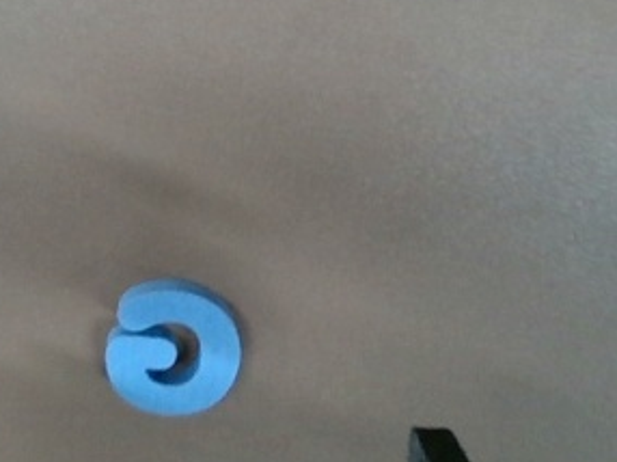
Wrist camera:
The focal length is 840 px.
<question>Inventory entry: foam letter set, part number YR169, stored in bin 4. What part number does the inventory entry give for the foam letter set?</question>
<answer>The part number given is YR169.</answer>
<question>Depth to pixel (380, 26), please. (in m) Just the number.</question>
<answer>0.194</answer>
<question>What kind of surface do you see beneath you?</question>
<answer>It is a plain, greyish-brown surface.</answer>
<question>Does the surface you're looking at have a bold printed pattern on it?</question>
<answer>No, it has no printed pattern, only a faint grainy look with soft shading.</answer>
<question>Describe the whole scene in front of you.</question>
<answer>A blue, curled piece shaped like a letter G lies on a plain greyish-brown surface, towards the lower left. Most of the surface is empty, with soft shadows and a paler sheen towards the right. A dark tip, probably part of my gripper, pokes in at the bottom edge.</answer>
